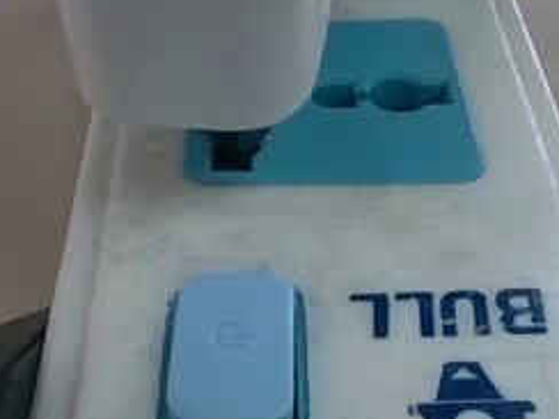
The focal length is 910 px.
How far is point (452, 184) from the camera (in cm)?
10.2
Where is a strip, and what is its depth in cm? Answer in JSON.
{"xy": [351, 408], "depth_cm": 7.8}
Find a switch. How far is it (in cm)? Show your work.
Position in the image: (234, 369)
Opposite edges: (163, 365), (303, 365)
Size in the image = 303 - 163 = 140 px
Physical size: about 1.2 cm
Distance from the camera = focal length * physical size / size in the image = 910 * 1.2 / 140 = 7.8 cm
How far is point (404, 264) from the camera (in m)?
0.09
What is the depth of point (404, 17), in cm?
12.5
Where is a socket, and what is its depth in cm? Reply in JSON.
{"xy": [342, 108], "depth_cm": 11.0}
